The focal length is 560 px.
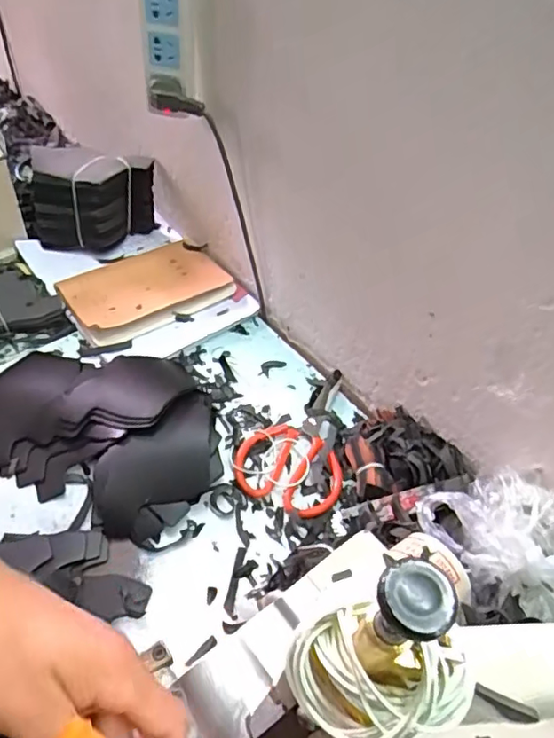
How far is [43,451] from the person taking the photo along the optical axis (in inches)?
22.88

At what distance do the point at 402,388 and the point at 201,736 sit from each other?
15.55 inches

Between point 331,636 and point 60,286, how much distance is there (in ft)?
2.078

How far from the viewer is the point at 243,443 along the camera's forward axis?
24.47 inches

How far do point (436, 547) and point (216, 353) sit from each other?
1.252 feet

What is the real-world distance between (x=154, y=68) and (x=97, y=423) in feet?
1.259

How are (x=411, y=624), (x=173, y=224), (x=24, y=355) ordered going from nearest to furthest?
(x=411, y=624)
(x=24, y=355)
(x=173, y=224)

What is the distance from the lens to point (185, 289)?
2.404 ft

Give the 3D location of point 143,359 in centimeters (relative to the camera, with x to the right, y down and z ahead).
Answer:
(-15.7, -1.1, 65.7)

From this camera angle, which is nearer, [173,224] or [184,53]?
[184,53]

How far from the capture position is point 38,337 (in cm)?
69.0

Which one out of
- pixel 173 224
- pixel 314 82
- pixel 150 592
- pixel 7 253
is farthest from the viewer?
pixel 173 224

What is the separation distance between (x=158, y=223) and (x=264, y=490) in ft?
1.518

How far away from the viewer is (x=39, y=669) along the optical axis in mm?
238

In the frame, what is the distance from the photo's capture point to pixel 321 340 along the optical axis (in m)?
0.697

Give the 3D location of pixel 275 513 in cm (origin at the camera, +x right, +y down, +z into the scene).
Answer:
(-0.1, 14.9, 57.6)

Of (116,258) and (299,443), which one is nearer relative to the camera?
(299,443)

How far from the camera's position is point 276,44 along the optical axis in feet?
1.885

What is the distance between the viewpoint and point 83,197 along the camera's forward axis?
0.744 meters

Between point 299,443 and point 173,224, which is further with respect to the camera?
point 173,224

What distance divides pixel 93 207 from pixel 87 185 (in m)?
0.029

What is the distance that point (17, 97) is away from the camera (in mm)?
1048

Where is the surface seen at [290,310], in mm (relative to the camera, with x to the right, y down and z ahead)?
(18, -74, 716)
